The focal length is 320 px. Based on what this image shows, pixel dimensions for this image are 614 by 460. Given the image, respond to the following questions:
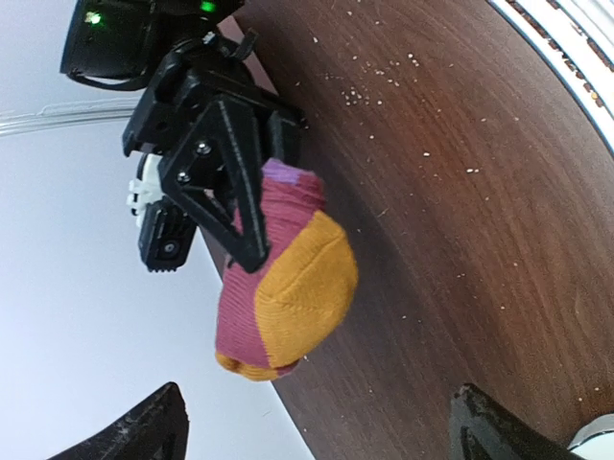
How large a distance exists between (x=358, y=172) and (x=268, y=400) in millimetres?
549

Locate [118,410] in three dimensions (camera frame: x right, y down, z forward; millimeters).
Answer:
(-390, 338, 497)

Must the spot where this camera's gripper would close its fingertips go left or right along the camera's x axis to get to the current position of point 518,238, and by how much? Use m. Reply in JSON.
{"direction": "right", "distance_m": 0.191}

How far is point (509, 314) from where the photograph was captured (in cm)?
28.3

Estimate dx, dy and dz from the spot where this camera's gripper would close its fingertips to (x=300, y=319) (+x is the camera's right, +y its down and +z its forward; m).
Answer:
(-0.007, -0.021, 0.034)

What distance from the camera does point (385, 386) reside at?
1.397 feet

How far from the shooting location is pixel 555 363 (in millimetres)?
251

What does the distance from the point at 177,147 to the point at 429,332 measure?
0.332 metres

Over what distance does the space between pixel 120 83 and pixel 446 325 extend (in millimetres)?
386

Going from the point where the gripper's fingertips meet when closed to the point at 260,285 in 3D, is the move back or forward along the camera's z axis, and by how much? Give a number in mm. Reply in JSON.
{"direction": "forward", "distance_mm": 33}

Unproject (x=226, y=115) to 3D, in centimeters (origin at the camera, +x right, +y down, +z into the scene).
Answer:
(-4.0, -5.6, 13.5)

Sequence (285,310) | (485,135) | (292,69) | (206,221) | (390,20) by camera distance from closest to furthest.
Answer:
(285,310) < (206,221) < (485,135) < (390,20) < (292,69)

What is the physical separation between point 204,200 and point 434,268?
0.265 metres

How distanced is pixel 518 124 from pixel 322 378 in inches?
18.85

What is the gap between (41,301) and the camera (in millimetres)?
500

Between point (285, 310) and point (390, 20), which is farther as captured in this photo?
point (390, 20)

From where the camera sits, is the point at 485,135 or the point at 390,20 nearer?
the point at 485,135

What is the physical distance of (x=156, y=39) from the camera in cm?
17.0

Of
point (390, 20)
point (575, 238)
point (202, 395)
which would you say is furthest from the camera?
point (202, 395)

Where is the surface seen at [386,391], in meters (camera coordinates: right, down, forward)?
(0.102, 0.220, 0.427)

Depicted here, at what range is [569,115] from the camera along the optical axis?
205 millimetres

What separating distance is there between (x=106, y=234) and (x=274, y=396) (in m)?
0.538

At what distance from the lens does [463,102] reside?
273 mm

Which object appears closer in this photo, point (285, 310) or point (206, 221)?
point (285, 310)

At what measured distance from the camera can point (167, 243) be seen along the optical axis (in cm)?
21.0

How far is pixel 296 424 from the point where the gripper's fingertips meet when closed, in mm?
649

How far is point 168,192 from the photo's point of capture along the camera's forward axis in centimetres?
16.0
